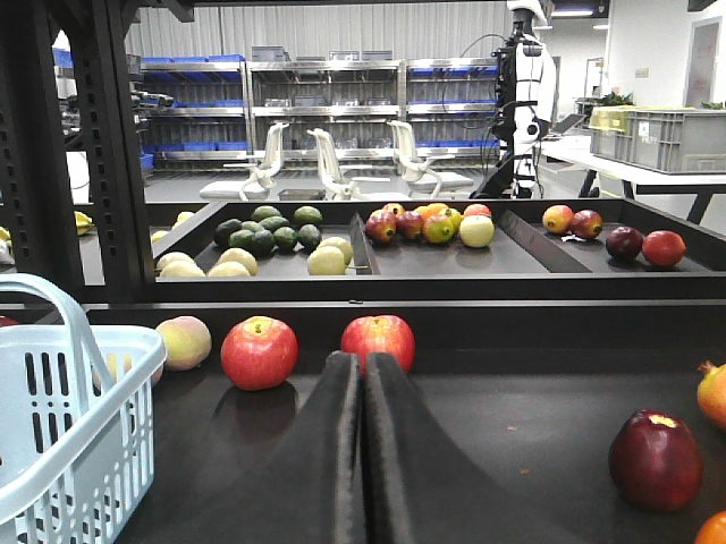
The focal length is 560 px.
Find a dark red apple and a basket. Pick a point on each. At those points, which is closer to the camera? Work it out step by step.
Dark red apple: pixel (656, 464), depth: about 49.1 cm
Basket: pixel (76, 447), depth: about 38.3 cm
Depths: 38.3 < 49.1
Closer to the camera: basket
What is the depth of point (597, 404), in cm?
69.9
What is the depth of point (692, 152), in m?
1.927
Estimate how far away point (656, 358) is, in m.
0.816
